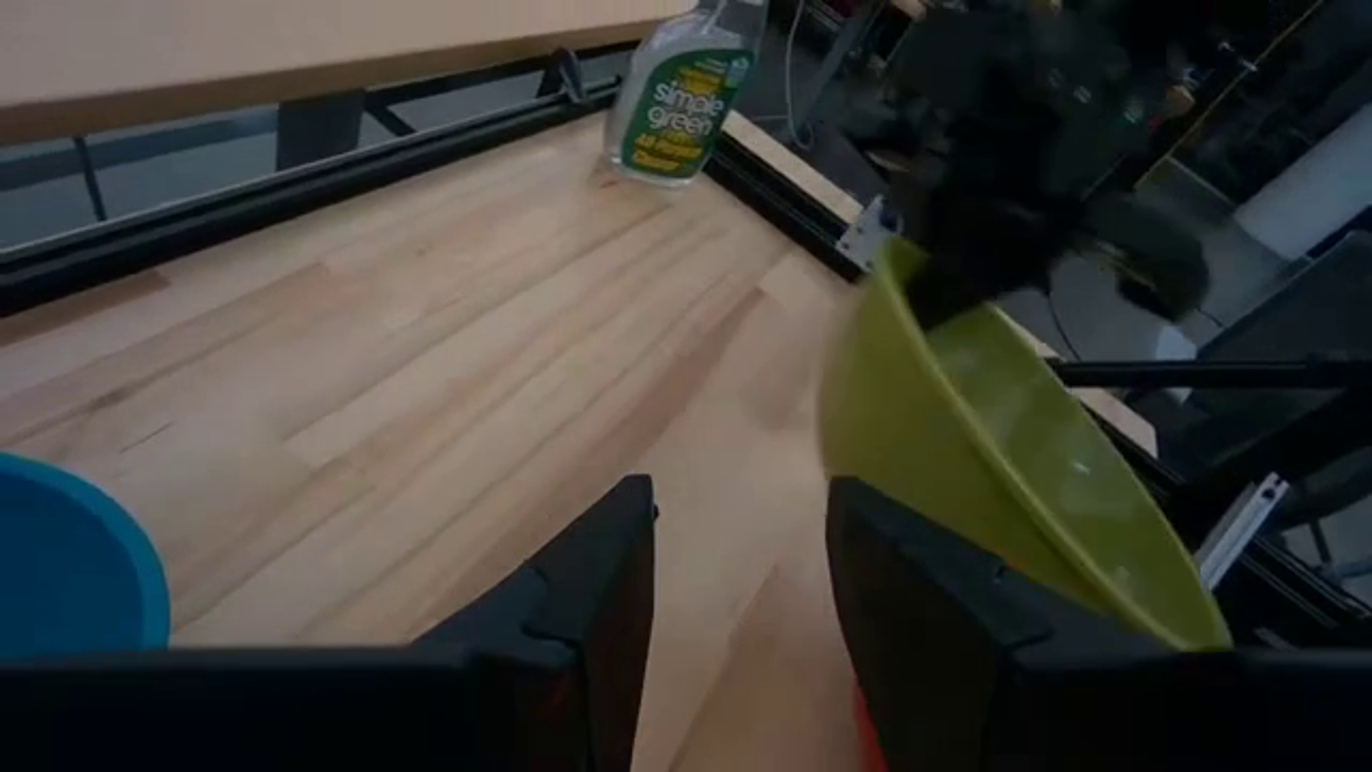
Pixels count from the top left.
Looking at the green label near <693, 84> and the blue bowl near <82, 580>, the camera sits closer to the blue bowl.
